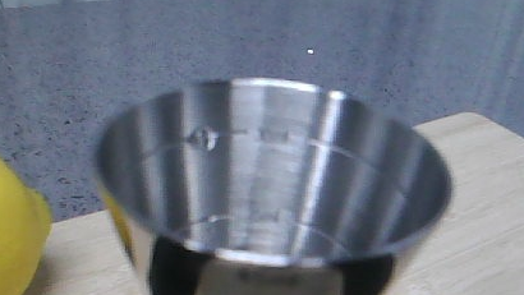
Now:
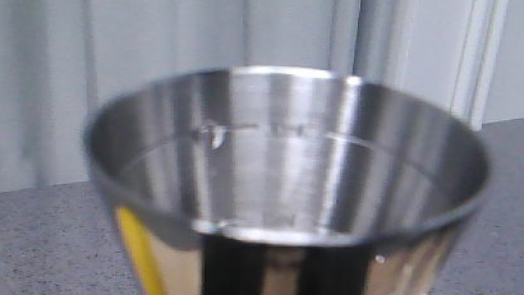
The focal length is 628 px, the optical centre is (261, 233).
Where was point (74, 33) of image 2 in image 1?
out of view
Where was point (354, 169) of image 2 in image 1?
moved
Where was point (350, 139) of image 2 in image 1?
moved
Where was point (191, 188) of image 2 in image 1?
moved
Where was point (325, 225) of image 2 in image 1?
moved
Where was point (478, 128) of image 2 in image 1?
out of view
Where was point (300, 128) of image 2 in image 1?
moved
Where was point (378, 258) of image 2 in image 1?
moved
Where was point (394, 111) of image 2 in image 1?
moved
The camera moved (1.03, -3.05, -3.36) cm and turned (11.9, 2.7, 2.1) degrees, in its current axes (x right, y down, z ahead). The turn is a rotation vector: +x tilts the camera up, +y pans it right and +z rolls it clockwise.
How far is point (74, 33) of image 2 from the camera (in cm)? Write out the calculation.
In image 1: out of view, so can't triangulate
Depth ≈ 58.2 cm
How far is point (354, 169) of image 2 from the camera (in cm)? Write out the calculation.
In image 1: it moved, so can't triangulate
Depth ≈ 10.2 cm
